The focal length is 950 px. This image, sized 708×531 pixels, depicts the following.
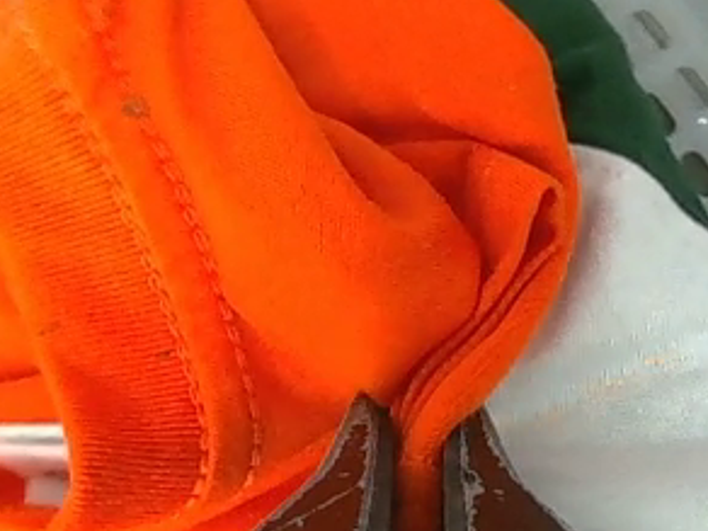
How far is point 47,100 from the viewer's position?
126 millimetres

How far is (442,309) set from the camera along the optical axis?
125 mm

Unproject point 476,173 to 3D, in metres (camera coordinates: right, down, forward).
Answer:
(0.017, -0.013, 0.132)

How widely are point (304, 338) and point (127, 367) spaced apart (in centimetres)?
2.6

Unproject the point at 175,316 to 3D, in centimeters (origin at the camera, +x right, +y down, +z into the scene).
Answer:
(-2.3, 0.7, 12.8)

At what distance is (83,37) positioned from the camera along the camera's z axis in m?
0.124

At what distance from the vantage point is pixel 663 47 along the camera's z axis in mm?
201

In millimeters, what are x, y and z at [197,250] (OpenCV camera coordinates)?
(-20, -2, 126)

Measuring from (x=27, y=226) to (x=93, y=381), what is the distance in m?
0.023

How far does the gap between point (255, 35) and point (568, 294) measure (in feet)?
0.182

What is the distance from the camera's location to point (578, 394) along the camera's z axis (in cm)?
12.8

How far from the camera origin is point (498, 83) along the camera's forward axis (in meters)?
0.135

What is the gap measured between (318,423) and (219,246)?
28 mm

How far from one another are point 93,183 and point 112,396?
1.17 inches

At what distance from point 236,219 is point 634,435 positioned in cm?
6.1

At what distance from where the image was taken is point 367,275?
0.122 meters

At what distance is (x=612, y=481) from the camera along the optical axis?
0.125 m

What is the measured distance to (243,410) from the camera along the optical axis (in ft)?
0.428
